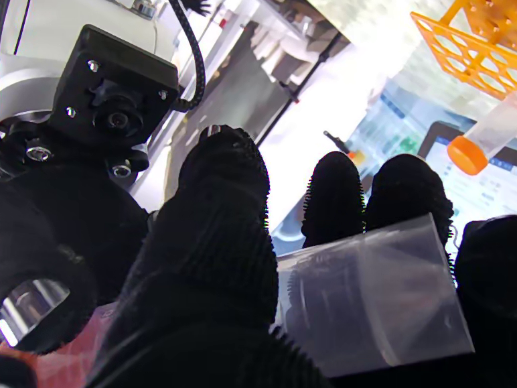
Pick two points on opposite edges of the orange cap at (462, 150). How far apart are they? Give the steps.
True size ~ 3.4 cm
Endpoints: (452, 140), (481, 170)
Size in pixels = sqrt((481 - 452)**2 + (170 - 140)**2) = 42 px
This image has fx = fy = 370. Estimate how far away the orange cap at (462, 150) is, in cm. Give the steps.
Distance from the camera = focal length * true size / size in pixels = 370 * 3.4 / 42 = 30.0 cm
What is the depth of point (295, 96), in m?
1.449
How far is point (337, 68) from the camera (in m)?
1.303
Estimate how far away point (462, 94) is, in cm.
60.8
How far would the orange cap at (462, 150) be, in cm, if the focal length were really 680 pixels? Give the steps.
Distance from the camera = focal length * true size / size in pixels = 680 * 3.4 / 42 = 55.0 cm
